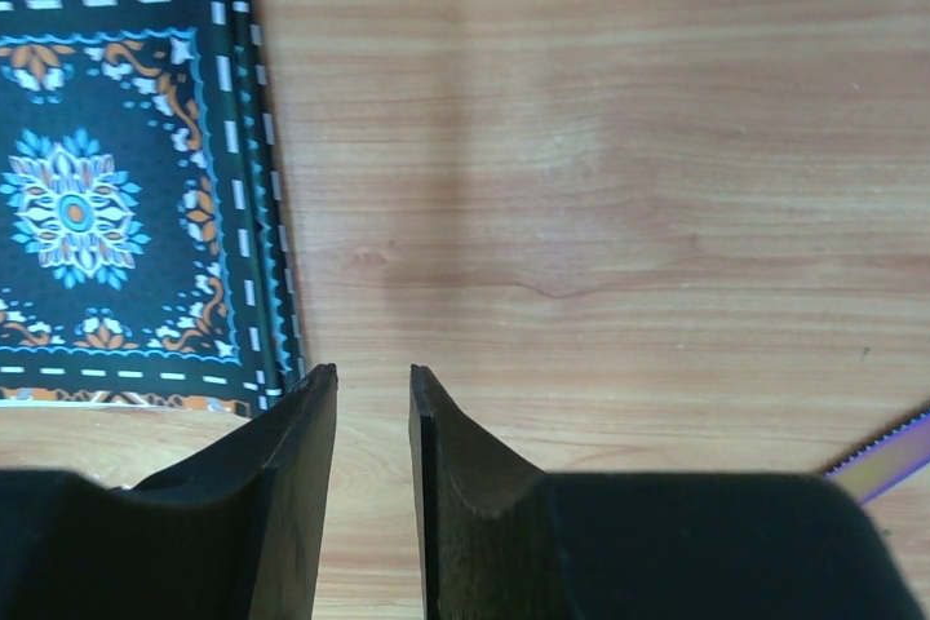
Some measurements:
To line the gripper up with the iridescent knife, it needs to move 18 centimeters to the right.
